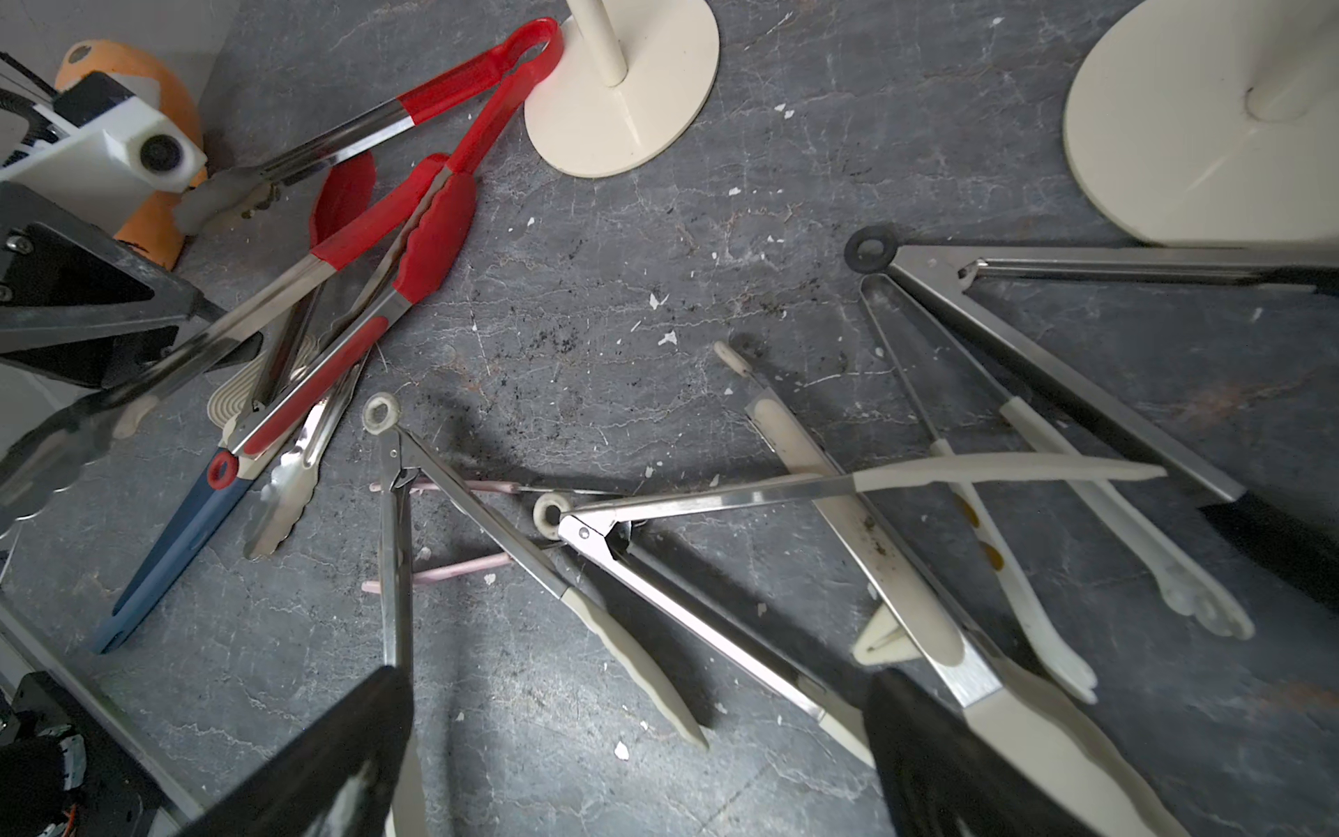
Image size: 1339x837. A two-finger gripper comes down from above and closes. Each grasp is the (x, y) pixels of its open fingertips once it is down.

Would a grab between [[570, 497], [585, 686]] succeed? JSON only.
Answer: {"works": false, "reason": "slips"}

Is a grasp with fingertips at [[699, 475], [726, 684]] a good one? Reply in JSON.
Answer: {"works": true}

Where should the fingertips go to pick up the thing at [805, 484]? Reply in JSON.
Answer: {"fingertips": [[707, 660], [719, 476]]}

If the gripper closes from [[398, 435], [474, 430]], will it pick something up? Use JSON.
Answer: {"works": false, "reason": "slips"}

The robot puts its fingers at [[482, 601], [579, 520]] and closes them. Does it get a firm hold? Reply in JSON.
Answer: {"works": false, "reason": "blocked"}

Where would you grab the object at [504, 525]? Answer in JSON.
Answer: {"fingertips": [[491, 592], [510, 465]]}

